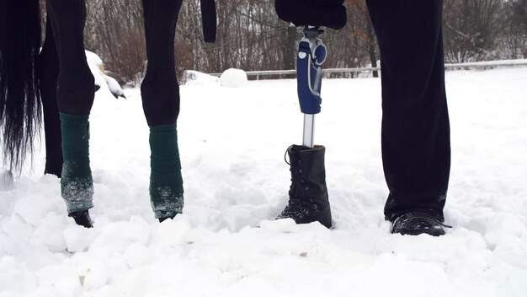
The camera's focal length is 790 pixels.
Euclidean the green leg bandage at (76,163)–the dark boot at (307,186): 0.64 meters
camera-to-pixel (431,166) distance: 2.19 meters
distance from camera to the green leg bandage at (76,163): 2.08 meters
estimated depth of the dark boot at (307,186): 2.22 meters
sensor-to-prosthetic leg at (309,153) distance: 2.21 meters
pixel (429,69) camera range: 2.13 meters
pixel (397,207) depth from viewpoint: 2.21 meters
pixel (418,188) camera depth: 2.19 meters
